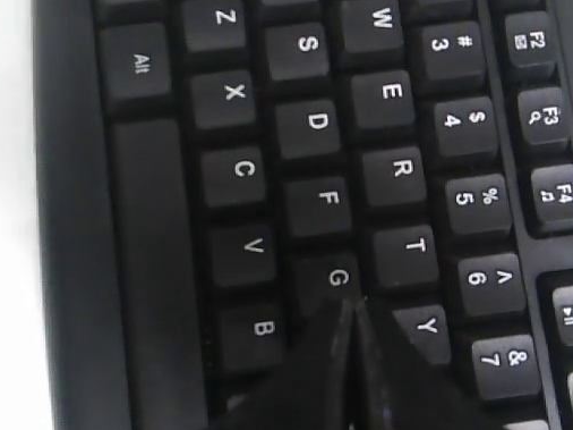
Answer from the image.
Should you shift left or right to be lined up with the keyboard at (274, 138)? left
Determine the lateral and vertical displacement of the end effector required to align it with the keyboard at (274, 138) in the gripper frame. left 0.7 inches and up 1.7 inches
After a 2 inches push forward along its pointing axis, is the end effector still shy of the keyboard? no
